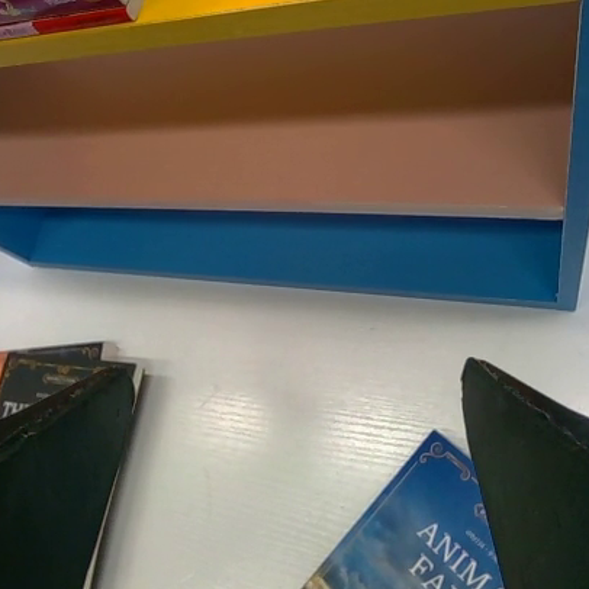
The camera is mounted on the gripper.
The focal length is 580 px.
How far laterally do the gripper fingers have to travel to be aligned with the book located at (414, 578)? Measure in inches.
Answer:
Right by 2.6 in.
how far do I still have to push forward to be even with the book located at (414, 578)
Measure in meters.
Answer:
About 0.011 m.
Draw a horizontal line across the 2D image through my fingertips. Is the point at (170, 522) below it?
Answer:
Yes.
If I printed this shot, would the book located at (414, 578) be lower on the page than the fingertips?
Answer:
Yes.
